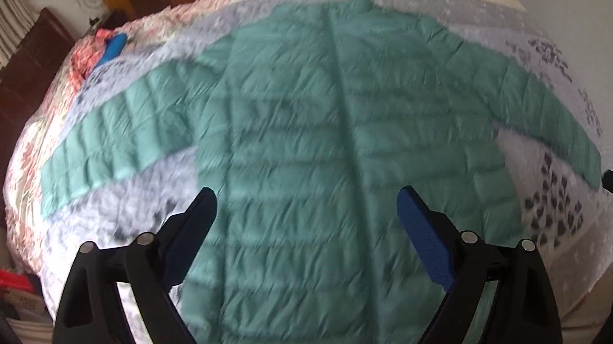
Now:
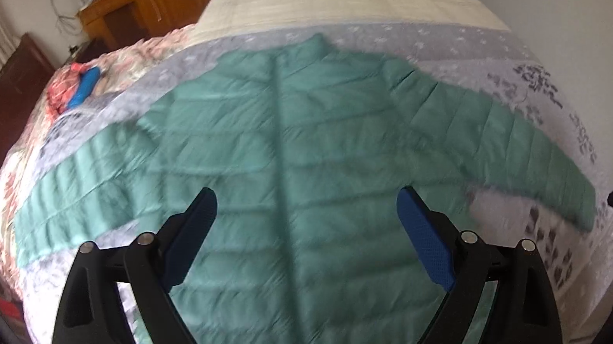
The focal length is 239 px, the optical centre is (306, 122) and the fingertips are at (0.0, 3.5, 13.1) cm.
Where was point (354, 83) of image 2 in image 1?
[396, 33]
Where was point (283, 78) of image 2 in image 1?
[336, 25]
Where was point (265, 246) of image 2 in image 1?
[332, 154]
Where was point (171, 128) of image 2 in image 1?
[233, 62]
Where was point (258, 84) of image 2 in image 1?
[314, 29]
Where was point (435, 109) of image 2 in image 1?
[463, 59]
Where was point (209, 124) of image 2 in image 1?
[270, 59]
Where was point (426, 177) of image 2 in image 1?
[460, 107]
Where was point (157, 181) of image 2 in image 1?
[222, 105]
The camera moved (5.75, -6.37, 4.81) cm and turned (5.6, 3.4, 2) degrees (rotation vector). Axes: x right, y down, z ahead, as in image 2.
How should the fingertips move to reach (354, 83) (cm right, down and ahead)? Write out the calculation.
Same point in image 1: (396, 33)
Lens distortion: too large to triangulate
Estimated depth ≈ 33.8 cm
Right of the camera ≈ 7.0 cm
Down from the camera ≈ -5.6 cm
Offset = (right, down, depth) - fingertips = (7.0, -5.6, 33.8) - (0.0, 3.5, 13.1) = (7.0, -9.1, 20.7) cm
Between the fingers? no
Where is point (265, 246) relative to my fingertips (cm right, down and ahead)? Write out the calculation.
Same point in image 1: (332, 154)
Lens distortion: too large to triangulate
Estimated depth ≈ 21.9 cm
Right of the camera ≈ -4.2 cm
Down from the camera ≈ 12.7 cm
Offset = (right, down, depth) - fingertips = (-4.2, 12.7, 21.9) - (0.0, 3.5, 13.1) = (-4.2, 9.2, 8.8) cm
Between the fingers? no
